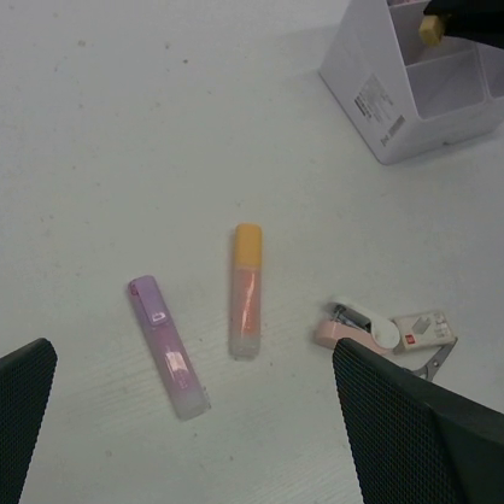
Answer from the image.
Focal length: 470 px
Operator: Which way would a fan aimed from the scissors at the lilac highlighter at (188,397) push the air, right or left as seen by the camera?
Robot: left
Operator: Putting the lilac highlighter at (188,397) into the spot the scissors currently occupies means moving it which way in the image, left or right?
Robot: right
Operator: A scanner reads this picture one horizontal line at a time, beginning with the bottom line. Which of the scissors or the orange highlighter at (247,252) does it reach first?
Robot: the scissors
